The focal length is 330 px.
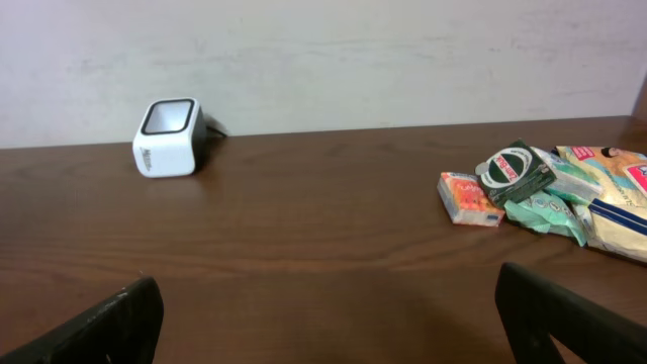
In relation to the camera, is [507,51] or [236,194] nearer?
[236,194]

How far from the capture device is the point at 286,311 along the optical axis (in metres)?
0.285

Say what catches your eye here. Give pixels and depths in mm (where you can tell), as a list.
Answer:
- scanner (167, 137): 467 mm
- round green tin (516, 172): 344 mm
- orange packet (467, 197): 362 mm
- pale wall (324, 51): 528 mm
- snack bag (612, 203)

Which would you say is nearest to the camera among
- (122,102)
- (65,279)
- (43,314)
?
(43,314)

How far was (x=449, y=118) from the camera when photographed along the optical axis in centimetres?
59.3

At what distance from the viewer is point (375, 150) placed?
53.5 cm

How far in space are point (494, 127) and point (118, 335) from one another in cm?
63.8

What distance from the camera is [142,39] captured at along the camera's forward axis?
52.3 cm

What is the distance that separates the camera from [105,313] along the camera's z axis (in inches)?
2.69

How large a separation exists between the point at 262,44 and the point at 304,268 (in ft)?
1.217

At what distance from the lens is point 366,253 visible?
1.116ft

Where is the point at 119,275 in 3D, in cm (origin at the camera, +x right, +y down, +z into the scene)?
(-20.5, 9.7, 33.3)

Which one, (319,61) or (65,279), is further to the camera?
(319,61)

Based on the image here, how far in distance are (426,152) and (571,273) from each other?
0.264 m

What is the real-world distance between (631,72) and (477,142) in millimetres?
290

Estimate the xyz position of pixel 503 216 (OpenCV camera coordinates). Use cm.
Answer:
(21.0, 4.2, 37.4)

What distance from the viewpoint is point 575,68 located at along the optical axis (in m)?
0.544

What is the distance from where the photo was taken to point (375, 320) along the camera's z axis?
0.894 ft
